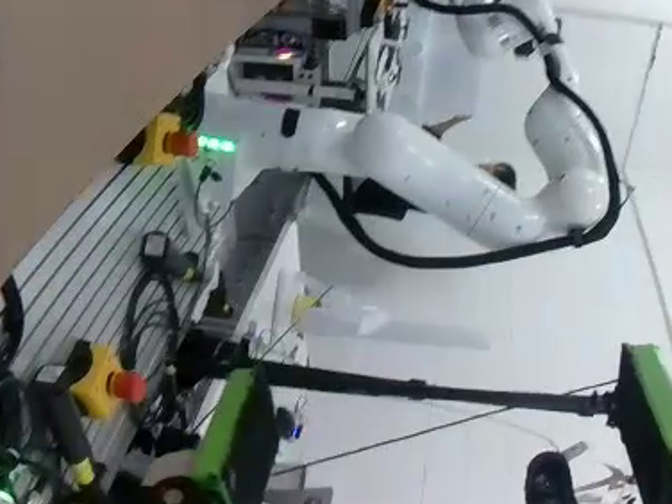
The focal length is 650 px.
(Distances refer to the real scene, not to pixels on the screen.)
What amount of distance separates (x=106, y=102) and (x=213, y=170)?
526 mm

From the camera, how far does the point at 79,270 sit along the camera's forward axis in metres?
0.821

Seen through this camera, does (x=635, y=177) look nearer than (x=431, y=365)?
No

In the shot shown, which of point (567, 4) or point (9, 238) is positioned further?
point (567, 4)

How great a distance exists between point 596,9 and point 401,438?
317.9cm

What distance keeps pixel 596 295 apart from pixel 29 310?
352.8 cm

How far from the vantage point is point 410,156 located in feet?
3.279

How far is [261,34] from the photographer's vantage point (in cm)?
291.8

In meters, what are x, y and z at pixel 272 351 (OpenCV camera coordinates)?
(-0.140, 0.217, 1.402)

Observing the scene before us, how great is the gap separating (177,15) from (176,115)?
0.826 feet

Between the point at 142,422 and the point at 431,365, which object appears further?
the point at 431,365

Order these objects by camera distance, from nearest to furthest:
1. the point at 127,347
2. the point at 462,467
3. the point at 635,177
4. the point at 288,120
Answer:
1. the point at 127,347
2. the point at 288,120
3. the point at 462,467
4. the point at 635,177

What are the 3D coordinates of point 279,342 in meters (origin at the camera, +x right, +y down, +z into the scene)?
(-0.127, 0.202, 1.441)

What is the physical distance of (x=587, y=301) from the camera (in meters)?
3.639

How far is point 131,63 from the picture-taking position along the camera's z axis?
605mm

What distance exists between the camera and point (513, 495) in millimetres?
2694

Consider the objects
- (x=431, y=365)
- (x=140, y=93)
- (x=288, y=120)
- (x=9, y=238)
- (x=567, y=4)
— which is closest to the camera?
(x=9, y=238)

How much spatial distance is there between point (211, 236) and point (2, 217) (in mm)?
777

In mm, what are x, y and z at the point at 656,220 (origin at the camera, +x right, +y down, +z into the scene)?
(2245, -193, 4165)

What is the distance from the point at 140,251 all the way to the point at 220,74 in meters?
0.377

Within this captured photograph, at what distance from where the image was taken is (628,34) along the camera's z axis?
4.084m

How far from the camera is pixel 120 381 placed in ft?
2.655

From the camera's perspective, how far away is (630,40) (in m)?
4.104
